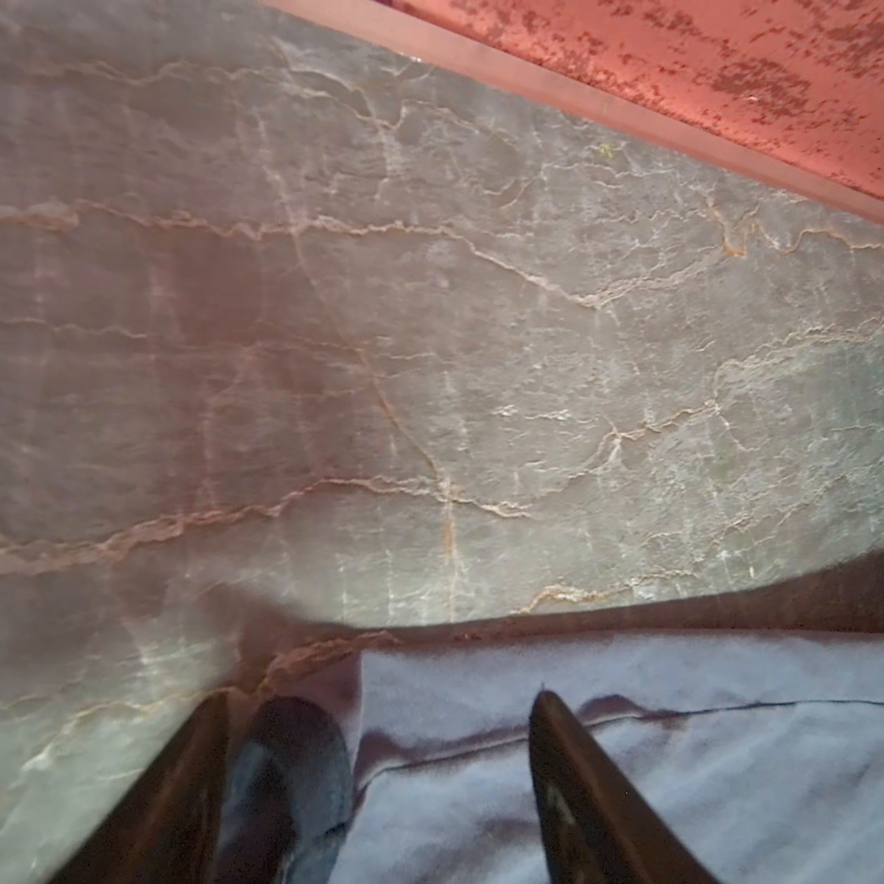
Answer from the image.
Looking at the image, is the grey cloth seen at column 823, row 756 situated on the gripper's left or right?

Right, no doubt.

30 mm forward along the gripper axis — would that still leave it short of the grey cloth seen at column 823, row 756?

yep

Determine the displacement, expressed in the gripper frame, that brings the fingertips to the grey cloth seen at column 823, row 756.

Go 164 mm to the right, 93 mm down and 50 mm forward.

